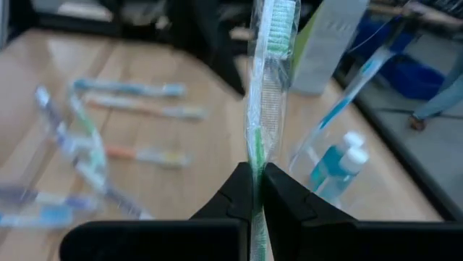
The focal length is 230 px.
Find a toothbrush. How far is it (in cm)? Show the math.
Location: (171, 90)
Opposite edges: (72, 85), (185, 91)
Size in pixels = sqrt((185 - 72)**2 + (91 - 85)**2) = 113 px
True size ~ 19.2 cm
Distance from the camera = focal length * true size / size in pixels = 230 * 19.2 / 113 = 39.1 cm
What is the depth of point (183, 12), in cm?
16.4
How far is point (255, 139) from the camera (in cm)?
10.0
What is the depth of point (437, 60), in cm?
341.2
